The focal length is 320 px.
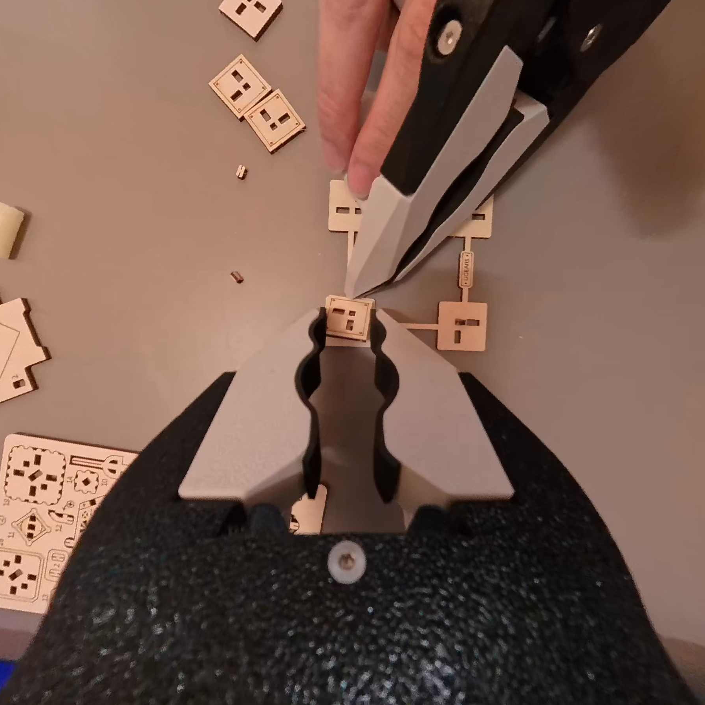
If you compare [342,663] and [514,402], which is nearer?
[342,663]

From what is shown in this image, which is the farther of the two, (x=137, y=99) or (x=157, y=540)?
(x=137, y=99)

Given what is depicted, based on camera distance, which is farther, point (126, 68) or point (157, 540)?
point (126, 68)

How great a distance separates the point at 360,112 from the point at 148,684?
0.147 m

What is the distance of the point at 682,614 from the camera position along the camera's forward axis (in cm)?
18.1

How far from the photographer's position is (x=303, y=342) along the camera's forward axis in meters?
0.110

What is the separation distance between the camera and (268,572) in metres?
0.049

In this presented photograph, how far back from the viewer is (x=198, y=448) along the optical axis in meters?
0.073

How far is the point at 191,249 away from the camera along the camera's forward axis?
0.529 ft

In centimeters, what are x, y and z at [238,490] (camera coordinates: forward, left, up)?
(6.4, 2.3, -2.8)

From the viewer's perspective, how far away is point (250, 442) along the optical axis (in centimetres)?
7.5

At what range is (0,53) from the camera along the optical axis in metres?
0.151

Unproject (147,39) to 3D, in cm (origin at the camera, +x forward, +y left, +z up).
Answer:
(15.4, 10.3, 15.7)

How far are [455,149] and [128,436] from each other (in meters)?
0.195

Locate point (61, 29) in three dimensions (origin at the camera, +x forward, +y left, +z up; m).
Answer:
(0.152, 0.145, 0.161)

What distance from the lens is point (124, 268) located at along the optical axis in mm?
160

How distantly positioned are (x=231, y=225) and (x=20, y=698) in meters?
0.164

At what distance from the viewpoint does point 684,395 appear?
174mm

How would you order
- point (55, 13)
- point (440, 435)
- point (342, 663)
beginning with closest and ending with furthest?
point (342, 663)
point (440, 435)
point (55, 13)

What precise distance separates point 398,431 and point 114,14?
240mm

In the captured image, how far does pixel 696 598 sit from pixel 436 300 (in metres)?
0.219

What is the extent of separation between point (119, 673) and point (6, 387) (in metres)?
0.190

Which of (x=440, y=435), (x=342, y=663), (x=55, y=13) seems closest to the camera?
(x=342, y=663)
